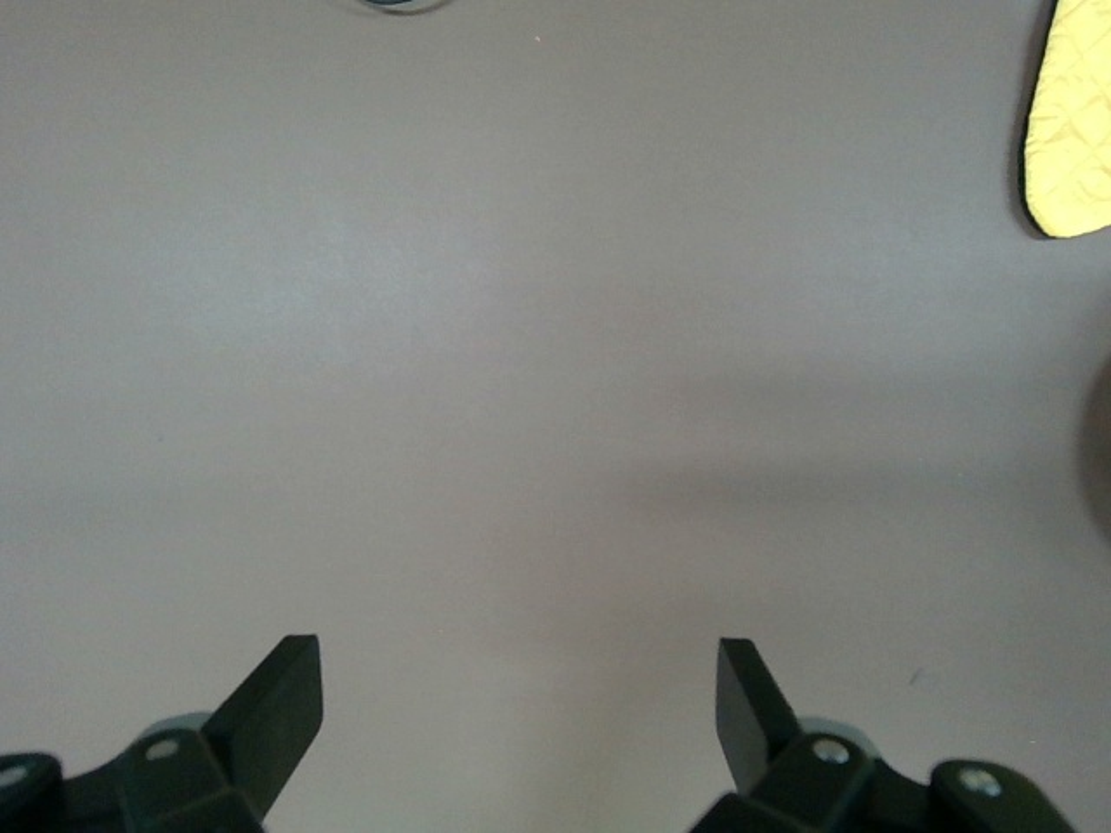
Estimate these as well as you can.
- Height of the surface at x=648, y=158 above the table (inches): 0.0
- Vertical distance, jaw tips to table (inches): 17.8
